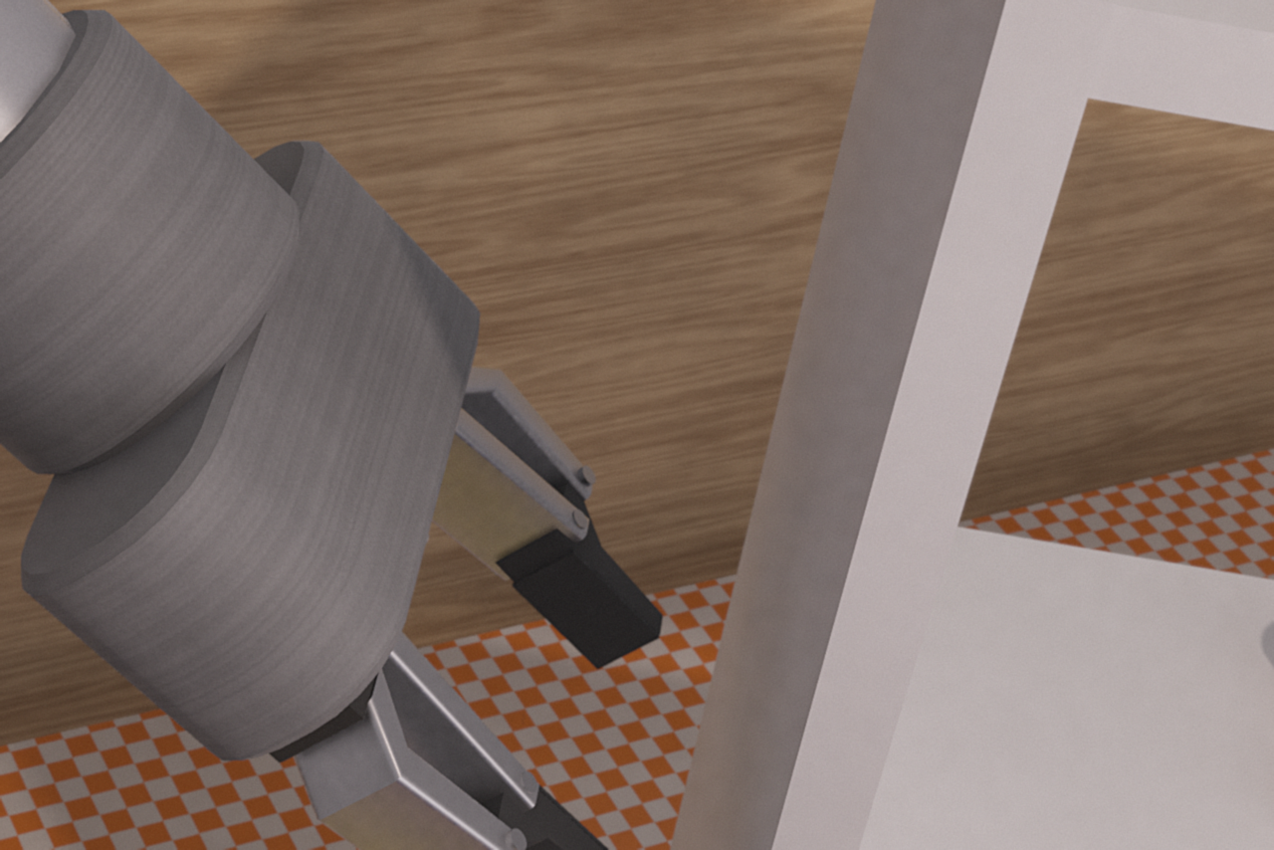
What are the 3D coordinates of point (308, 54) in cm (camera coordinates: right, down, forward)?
(-9.5, -10.8, 77.2)

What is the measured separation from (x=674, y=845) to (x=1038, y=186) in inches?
13.12

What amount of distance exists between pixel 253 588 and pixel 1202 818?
218 mm

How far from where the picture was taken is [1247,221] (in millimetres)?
1033

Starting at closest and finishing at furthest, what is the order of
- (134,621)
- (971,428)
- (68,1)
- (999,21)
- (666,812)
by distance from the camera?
(999,21), (971,428), (134,621), (68,1), (666,812)

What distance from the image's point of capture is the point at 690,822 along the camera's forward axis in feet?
2.15

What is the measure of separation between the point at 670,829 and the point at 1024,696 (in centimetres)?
29.2

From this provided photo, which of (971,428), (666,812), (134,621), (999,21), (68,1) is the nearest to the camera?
(999,21)

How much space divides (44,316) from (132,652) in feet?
0.20

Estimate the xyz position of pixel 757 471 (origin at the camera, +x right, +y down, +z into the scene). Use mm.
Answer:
(45, 17, 985)

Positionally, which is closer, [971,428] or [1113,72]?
[1113,72]

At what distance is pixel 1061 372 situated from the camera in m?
1.04

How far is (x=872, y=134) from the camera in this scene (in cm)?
51.2

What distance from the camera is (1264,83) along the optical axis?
14.99 inches

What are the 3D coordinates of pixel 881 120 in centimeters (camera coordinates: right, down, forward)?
(4.6, -5.7, 50.1)

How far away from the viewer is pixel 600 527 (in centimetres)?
96.2

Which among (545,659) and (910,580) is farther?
(545,659)

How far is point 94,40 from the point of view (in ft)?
1.54

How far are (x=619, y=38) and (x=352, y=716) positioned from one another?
385mm

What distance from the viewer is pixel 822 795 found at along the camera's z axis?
471 millimetres

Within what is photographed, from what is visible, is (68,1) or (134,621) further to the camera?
(68,1)

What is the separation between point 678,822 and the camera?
2.261ft

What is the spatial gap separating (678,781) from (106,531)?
0.44 meters
